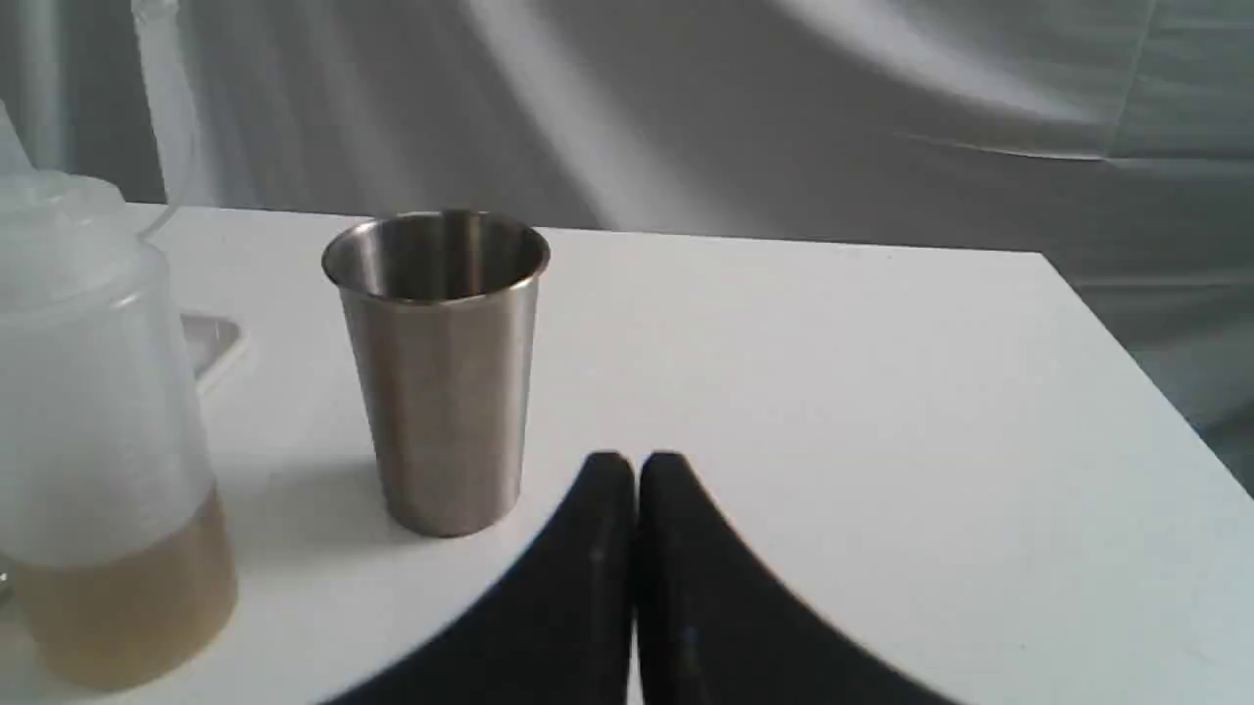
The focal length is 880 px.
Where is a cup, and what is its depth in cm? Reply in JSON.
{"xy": [439, 373], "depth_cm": 33.6}
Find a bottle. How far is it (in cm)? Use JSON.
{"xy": [99, 442], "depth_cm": 27.5}
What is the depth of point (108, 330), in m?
0.27
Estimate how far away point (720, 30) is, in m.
0.90
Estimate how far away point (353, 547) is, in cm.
37.8
